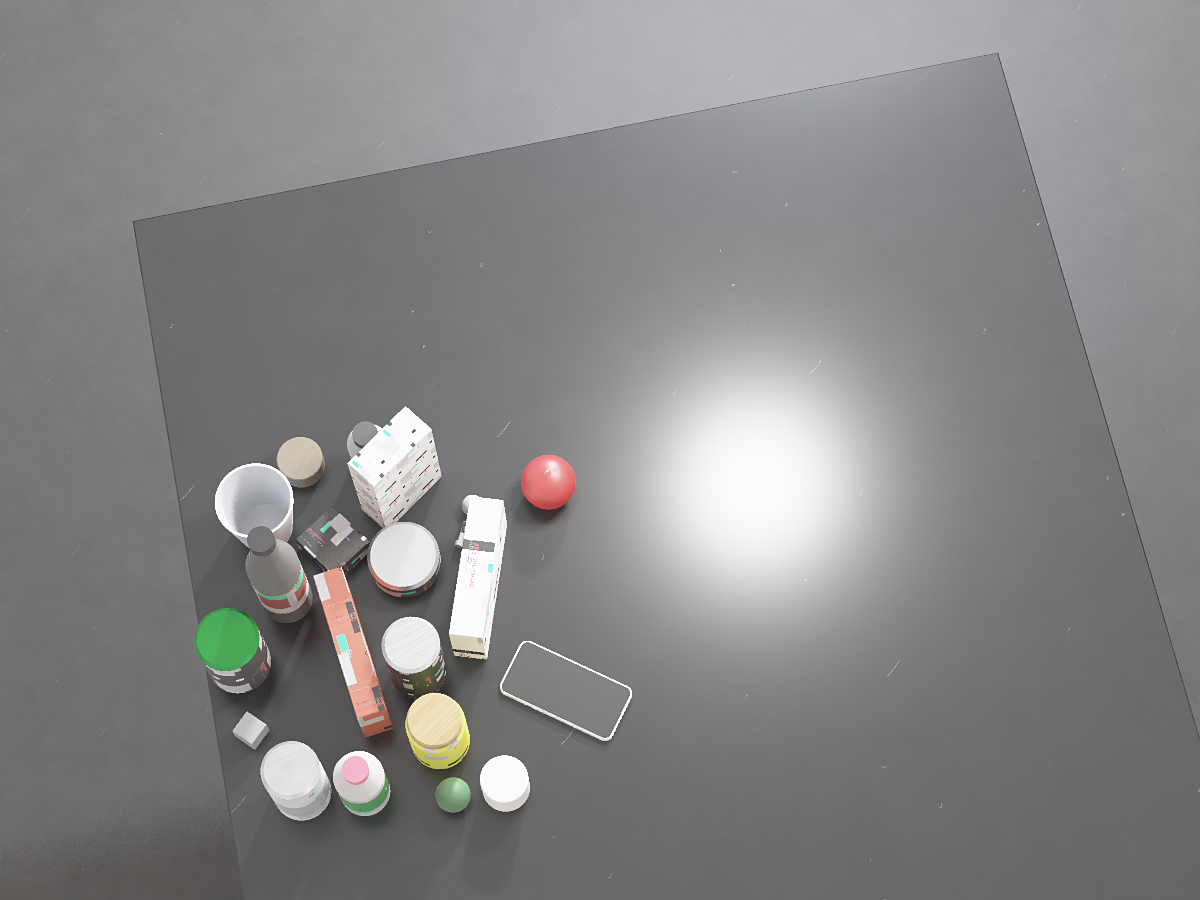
Query: Could you estimate how far the can near (414, 657) is from the camera? Tell me briefly.
Result: Close to 2.92 m.
Query: How far back from the lens is the box near (353, 652)? Tell me briefly.
Result: It's roughly 2.95 m from the lens.
Query: So how far away from us is the bottle near (277, 576) in this picture? Tell me briefly.
Result: About 2.91 m from the camera.
